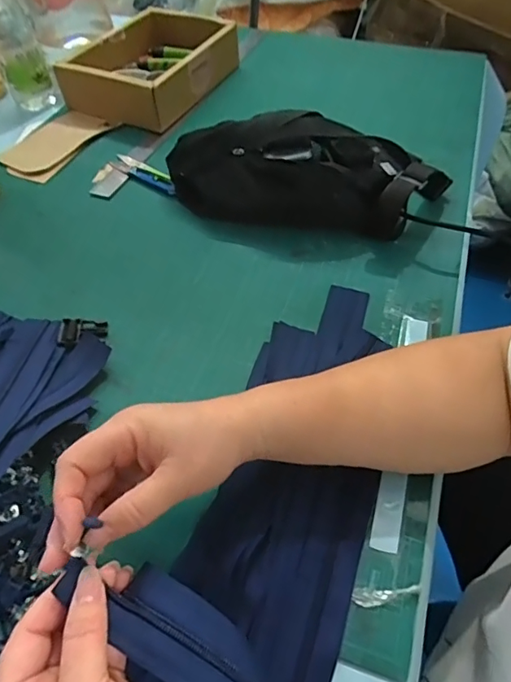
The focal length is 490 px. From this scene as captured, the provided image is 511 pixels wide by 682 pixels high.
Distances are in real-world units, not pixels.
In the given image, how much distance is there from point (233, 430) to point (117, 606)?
0.11m

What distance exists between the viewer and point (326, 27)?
5.236 ft

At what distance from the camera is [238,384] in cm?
43.4

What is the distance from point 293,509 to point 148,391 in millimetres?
166

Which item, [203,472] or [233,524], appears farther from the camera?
[233,524]

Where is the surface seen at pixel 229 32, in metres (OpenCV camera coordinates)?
(-0.039, -0.473, 0.730)

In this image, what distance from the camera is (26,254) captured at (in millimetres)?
550

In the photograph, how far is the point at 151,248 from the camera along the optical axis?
0.53 meters

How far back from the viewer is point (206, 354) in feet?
1.48

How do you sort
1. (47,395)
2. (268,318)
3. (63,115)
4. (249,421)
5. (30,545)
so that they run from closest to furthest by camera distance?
(249,421)
(30,545)
(47,395)
(268,318)
(63,115)

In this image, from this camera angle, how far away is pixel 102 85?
25.85 inches

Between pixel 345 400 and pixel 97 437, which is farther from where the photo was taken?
pixel 345 400

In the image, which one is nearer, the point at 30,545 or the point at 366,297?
the point at 30,545

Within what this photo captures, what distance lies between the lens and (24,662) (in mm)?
250

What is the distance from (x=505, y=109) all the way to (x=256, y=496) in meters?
1.33

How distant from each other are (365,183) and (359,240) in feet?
0.20

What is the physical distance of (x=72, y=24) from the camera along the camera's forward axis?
75.1 cm

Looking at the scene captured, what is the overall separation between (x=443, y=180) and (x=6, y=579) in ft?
1.86

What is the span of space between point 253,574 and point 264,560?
0.01 m

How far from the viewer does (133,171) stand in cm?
62.1

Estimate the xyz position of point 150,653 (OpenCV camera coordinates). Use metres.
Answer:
(-0.053, 0.158, 0.255)

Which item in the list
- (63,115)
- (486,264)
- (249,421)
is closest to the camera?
(249,421)

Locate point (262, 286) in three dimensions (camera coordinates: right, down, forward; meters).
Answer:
(0.007, -0.055, 0.489)
